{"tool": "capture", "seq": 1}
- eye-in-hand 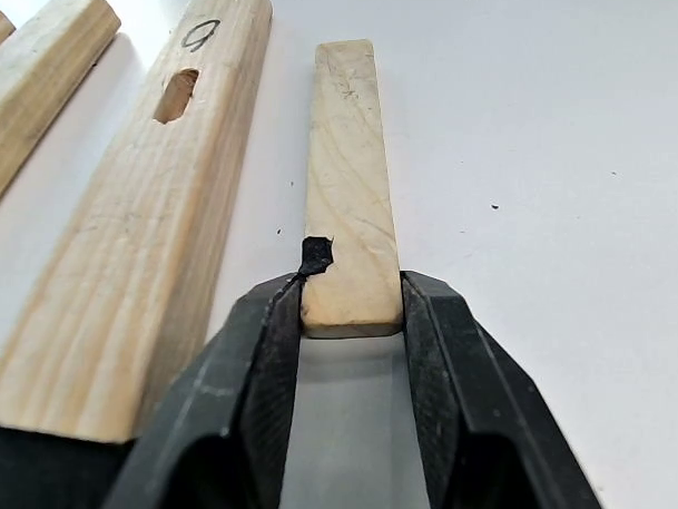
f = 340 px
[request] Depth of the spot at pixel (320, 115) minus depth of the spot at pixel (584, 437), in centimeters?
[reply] Roughly 5.6 centimeters farther from the camera.
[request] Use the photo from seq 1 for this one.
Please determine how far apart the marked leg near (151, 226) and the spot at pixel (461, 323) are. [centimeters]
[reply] Straight line: 8.7 centimeters.
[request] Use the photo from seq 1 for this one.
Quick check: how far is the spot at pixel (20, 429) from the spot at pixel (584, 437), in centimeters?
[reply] Just about 13.0 centimeters.
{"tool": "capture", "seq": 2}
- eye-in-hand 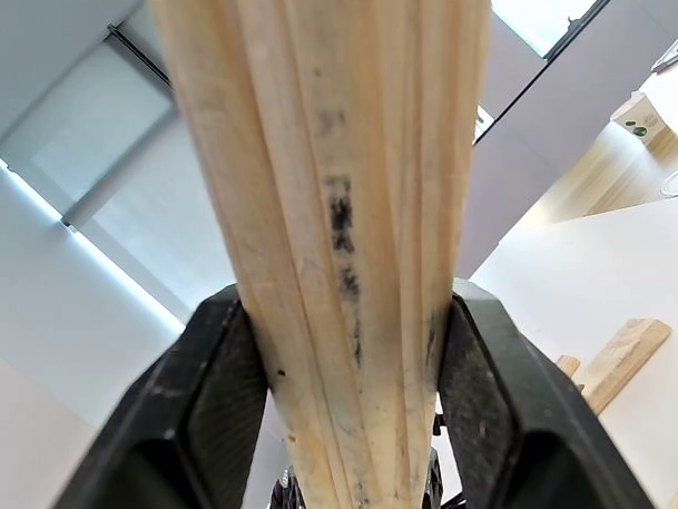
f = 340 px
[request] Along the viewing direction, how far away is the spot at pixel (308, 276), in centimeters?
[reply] Approximately 6.5 centimeters.
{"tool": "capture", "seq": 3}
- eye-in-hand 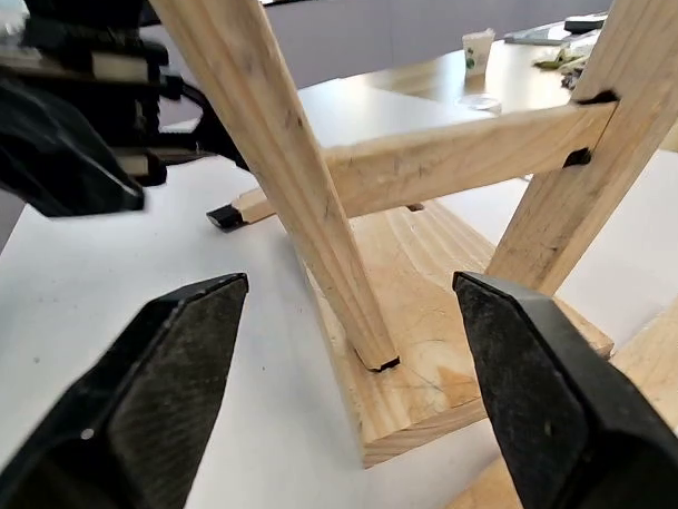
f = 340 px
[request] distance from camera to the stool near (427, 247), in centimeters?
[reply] The stool near (427, 247) sits about 24.9 centimeters away.
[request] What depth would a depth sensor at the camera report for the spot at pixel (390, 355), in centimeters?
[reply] 15.9 centimeters.
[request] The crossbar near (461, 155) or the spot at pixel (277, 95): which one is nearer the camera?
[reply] The spot at pixel (277, 95), it seems.
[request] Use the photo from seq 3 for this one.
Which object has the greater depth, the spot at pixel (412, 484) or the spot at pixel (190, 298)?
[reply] Farther: the spot at pixel (412, 484)
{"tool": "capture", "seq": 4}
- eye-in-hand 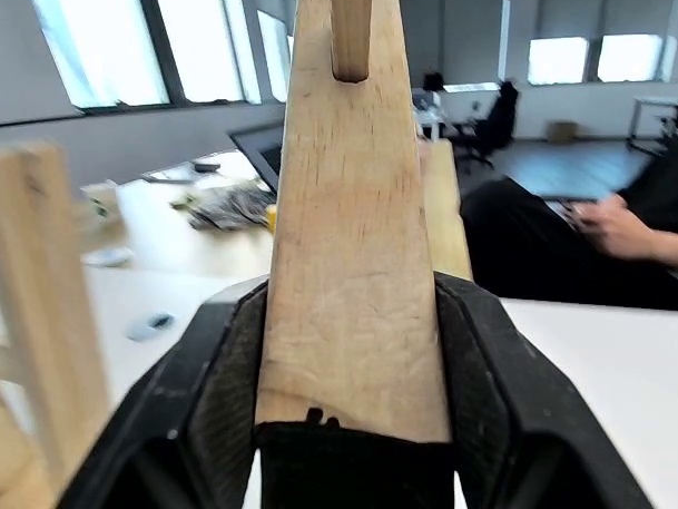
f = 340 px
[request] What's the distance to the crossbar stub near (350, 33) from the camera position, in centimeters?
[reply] About 10.8 centimeters from the camera.
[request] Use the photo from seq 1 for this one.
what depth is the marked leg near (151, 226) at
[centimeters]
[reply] Its depth is about 9.8 centimeters.
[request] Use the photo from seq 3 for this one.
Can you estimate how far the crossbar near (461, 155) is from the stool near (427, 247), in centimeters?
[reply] My estimate is 14.8 centimeters.
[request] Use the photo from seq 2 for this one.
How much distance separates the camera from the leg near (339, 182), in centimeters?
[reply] Around 5.8 centimeters.
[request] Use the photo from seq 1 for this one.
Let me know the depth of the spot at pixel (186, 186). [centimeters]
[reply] Somewhere near 10.6 centimeters.
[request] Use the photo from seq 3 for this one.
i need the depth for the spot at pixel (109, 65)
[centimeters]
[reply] The spot at pixel (109, 65) sits about 13.9 centimeters away.
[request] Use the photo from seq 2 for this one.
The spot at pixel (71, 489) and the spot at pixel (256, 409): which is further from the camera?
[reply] The spot at pixel (256, 409) is the more distant one.
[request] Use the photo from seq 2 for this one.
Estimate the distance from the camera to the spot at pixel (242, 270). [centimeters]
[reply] 6.6 centimeters or so.
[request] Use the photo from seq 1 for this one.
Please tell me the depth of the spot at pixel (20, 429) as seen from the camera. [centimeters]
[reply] Close to 7.2 centimeters.
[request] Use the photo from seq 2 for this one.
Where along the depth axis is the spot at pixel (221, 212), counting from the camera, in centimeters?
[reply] Roughly 6.2 centimeters.
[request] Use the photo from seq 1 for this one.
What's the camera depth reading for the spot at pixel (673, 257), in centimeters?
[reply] Estimated at 9.9 centimeters.
